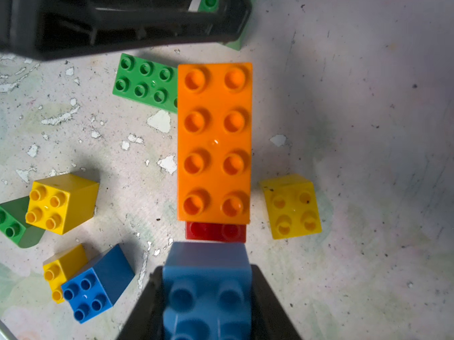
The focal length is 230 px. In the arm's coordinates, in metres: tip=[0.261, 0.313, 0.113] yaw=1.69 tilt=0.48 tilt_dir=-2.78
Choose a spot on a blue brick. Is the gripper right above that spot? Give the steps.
Blue brick: pixel (207, 290)
Going straight down, the gripper lands at: (202, 275)
Offset right in the picture ≈ 0.003 m
Offset up in the picture ≈ 0.004 m
Picture right, in the arm's axes = (cos(yaw), sin(yaw)) = (cos(1.69), sin(1.69)) = (-0.119, 0.993)
Picture up, in the arm's axes = (-sin(yaw), cos(yaw)) = (-0.993, -0.119)
Move = offset right × picture right + offset up × picture up = 0.003 × (-0.119, 0.993) + 0.004 × (-0.993, -0.119) = (-0.004, 0.003) m
Target = tip + move = (0.261, 0.313) + (-0.004, 0.003) = (0.257, 0.316) m
Length of the move = √((-0.004)² + 0.003²) = 0.005 m
Lined up (within 0.02 m)? 0.005 < 0.02, so yes
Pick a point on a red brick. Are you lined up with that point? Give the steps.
Red brick: pixel (215, 232)
Going straight down, the gripper lands at: (202, 275)
Offset right in the picture ≈ 0.005 m
Offset up in the picture ≈ 0.013 m
Picture right, in the arm's axes = (cos(yaw), sin(yaw)) = (cos(1.69), sin(1.69)) = (-0.119, 0.993)
Picture up, in the arm's axes = (-sin(yaw), cos(yaw)) = (-0.993, -0.119)
Move = offset right × picture right + offset up × picture up = 0.005 × (-0.119, 0.993) + 0.013 × (-0.993, -0.119) = (-0.014, 0.003) m
Target = tip + move = (0.261, 0.313) + (-0.014, 0.003) = (0.247, 0.316) m
Length of the move = √((-0.014)² + 0.003²) = 0.014 m
Lined up (within 0.02 m)? 0.014 < 0.02, so yes
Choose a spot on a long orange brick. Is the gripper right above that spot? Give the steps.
Long orange brick: pixel (214, 143)
Going straight down, the gripper lands at: (202, 275)
Offset right in the picture ≈ 0.005 m
Offset up in the picture ≈ 0.052 m
Picture right, in the arm's axes = (cos(yaw), sin(yaw)) = (cos(1.69), sin(1.69)) = (-0.119, 0.993)
Picture up, in the arm's axes = (-sin(yaw), cos(yaw)) = (-0.993, -0.119)
Move = offset right × picture right + offset up × picture up = 0.005 × (-0.119, 0.993) + 0.052 × (-0.993, -0.119) = (-0.052, -0.001) m
Target = tip + move = (0.261, 0.313) + (-0.052, -0.001) = (0.209, 0.312) m
Length of the move = √((-0.052)² + (-0.001)²) = 0.052 m
Lined up (within 0.02 m)? 0.052 ≥ 0.02, so no
